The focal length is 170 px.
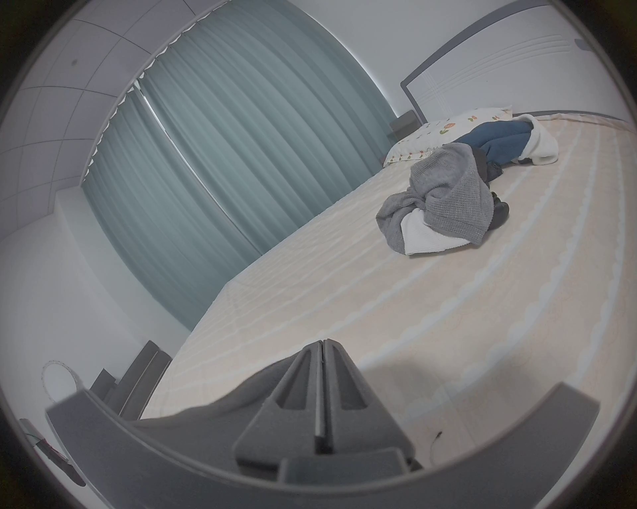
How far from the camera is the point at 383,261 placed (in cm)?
31.5

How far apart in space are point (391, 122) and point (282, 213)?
4.121 feet

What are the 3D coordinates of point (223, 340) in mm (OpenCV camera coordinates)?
(-302, 273, 473)

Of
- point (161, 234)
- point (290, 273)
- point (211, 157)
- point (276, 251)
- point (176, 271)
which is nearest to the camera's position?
point (290, 273)

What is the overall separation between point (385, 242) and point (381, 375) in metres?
0.271

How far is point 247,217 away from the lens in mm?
1417

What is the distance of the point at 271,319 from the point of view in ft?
1.313

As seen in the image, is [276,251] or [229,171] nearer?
[276,251]

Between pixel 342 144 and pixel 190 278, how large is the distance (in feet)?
6.598

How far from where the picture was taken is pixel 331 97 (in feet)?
3.561

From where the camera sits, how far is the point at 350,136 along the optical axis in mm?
1240

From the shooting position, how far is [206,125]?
1.067 m

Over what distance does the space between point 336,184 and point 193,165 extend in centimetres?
125.8

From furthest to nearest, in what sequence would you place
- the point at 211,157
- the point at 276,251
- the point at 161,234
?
the point at 161,234 → the point at 211,157 → the point at 276,251

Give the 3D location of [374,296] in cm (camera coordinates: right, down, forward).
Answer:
(9.0, 6.6, 26.1)

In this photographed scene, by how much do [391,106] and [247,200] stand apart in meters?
1.472

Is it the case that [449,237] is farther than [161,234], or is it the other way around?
[161,234]

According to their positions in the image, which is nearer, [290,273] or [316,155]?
[290,273]

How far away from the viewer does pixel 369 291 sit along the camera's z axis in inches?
10.96

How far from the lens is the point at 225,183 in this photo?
1.282m

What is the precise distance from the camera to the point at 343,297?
30.8 cm

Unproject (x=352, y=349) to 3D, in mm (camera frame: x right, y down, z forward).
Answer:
(46, 126, 209)

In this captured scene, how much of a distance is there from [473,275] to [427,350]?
4.41 inches
